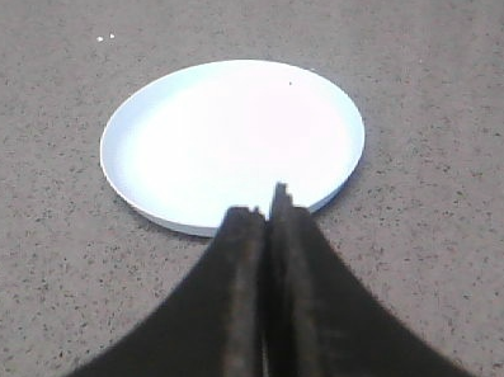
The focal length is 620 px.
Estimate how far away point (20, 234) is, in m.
0.395
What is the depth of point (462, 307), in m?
0.337
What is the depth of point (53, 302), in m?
0.352
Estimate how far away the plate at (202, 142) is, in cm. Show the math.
Actual size ≈ 18.1 cm
Edges: (106, 174), (359, 112)
Size in pixels = √((359 - 106)² + (174 - 112)²) = 260 px
Distance from the camera = focal length · actual size / size in pixels = 620 · 18.1 / 260 = 43.2 cm
